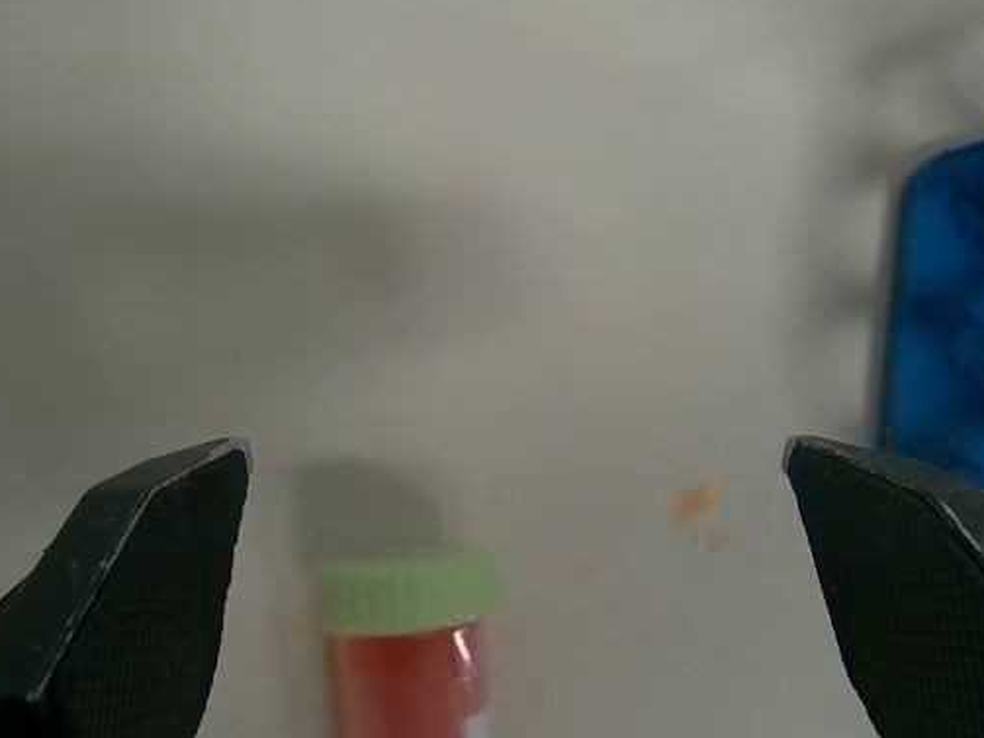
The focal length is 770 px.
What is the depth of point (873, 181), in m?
0.201
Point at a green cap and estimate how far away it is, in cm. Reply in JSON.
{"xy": [429, 592], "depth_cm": 14.3}
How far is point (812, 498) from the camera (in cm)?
9.4
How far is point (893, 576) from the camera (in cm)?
7.7
